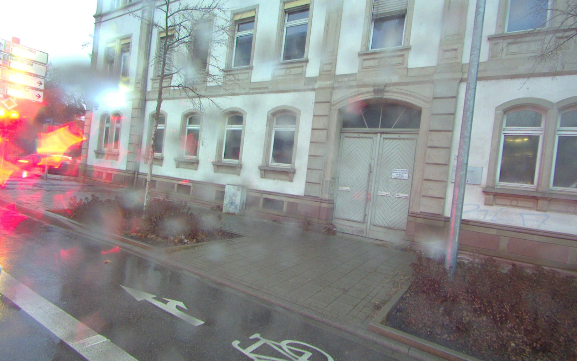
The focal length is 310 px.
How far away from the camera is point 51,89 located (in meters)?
14.4

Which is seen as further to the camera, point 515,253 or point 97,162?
point 97,162

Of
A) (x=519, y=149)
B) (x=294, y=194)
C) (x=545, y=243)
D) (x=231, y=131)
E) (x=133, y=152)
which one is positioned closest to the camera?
(x=545, y=243)

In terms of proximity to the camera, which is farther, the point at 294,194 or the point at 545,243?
the point at 294,194

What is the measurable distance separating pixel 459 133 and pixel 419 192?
176 cm

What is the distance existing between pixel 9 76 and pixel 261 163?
38.3ft

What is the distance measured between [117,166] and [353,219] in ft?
41.8

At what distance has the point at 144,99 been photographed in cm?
1526

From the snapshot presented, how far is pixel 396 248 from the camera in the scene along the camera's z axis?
26.6ft

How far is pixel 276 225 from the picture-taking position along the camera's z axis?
995 cm

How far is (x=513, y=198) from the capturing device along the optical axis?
7293mm

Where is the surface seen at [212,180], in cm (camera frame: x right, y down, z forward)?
(-308, 2, 1263)

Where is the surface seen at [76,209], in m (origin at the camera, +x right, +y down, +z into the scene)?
(-5.35, 0.70, 7.87)

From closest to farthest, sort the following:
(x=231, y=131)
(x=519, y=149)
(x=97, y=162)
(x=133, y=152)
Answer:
(x=519, y=149) → (x=231, y=131) → (x=133, y=152) → (x=97, y=162)

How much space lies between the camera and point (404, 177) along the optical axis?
29.7ft

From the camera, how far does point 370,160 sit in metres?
9.64

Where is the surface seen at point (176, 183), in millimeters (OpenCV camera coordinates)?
(-4960, 112, 13726)

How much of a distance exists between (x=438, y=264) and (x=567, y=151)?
4748mm

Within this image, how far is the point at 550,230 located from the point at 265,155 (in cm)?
828

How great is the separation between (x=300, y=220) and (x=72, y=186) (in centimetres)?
1256

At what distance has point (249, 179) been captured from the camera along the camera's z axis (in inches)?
457

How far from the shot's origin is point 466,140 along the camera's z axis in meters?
7.90

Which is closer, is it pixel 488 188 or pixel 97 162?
pixel 488 188
